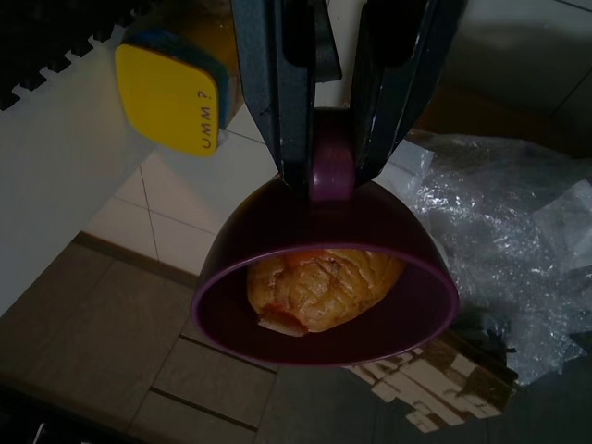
Query: how far away is the spot at pixel (573,296) from the camera in this shot
Result: Maybe 0.654 m.
Query: Please identify which of the spot at pixel (550,99) and the spot at pixel (491,254) is nearest the camera.
Result: Closer: the spot at pixel (491,254)
Query: Find the distance between the spot at pixel (425,387) and the camera.
Result: About 0.771 m from the camera.
Query: Let me know the depth of the spot at pixel (153,39).
Result: The spot at pixel (153,39) sits about 0.761 m away.
Query: How far away does the spot at pixel (556,285) sit from the point where this was shot?
Result: Close to 0.651 m.
